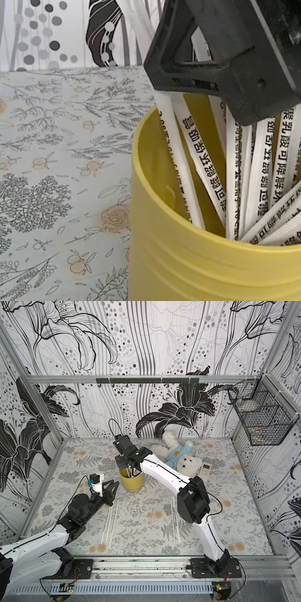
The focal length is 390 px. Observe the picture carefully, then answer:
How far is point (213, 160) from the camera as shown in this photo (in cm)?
23.4

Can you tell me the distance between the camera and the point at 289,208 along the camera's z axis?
0.617ft

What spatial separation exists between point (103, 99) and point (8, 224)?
18.5 cm

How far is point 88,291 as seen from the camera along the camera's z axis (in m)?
0.315

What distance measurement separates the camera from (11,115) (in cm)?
45.9

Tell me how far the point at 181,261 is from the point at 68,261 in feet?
0.590

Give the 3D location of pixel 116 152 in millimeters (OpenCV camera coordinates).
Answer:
(-28, 1, 424)

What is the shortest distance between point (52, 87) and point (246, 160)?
14.03 inches

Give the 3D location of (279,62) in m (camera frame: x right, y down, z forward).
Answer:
(0.035, -0.022, 0.099)

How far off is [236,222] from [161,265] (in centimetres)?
5.1

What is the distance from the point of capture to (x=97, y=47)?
0.570m

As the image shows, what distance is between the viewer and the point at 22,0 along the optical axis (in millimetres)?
514

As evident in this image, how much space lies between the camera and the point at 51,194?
0.382 metres

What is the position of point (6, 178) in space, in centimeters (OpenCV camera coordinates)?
(-11.9, 2.1, 39.4)

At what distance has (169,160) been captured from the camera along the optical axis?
0.237 m

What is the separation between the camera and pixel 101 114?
471mm
